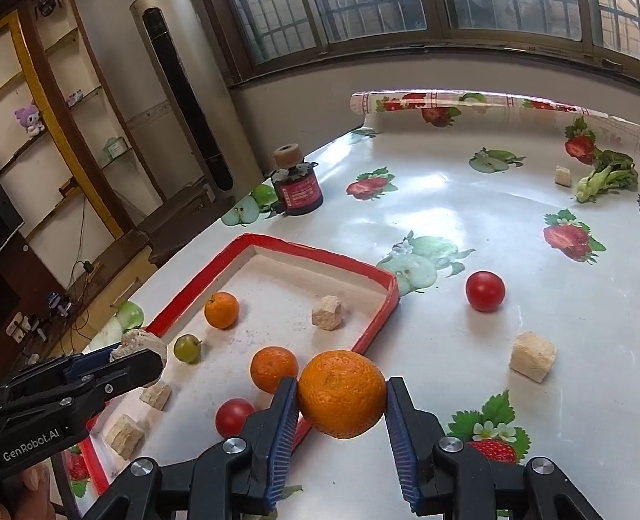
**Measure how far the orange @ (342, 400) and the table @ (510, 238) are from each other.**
Looks like 26.9cm.

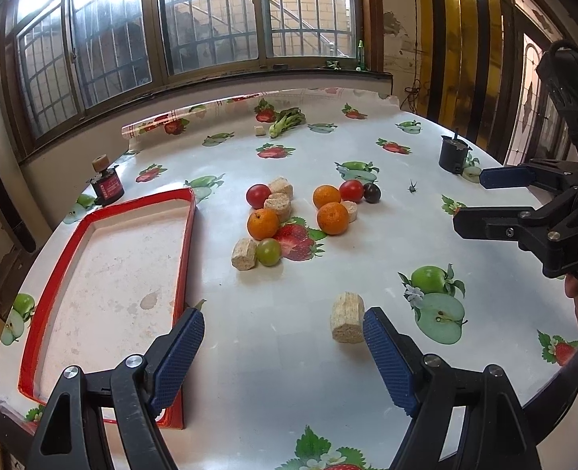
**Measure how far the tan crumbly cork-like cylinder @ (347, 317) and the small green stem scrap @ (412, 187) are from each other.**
Looks like 27.3cm.

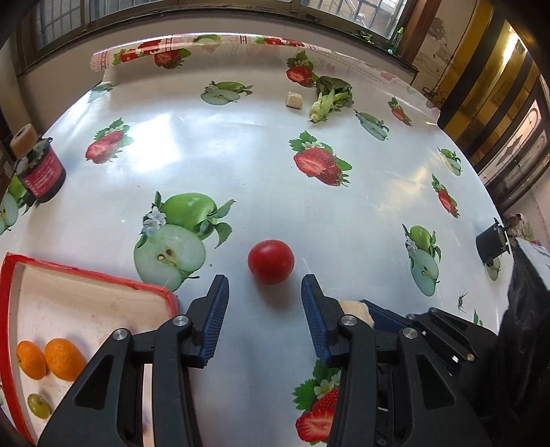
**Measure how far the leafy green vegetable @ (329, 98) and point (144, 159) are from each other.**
Looks like 27.9cm.

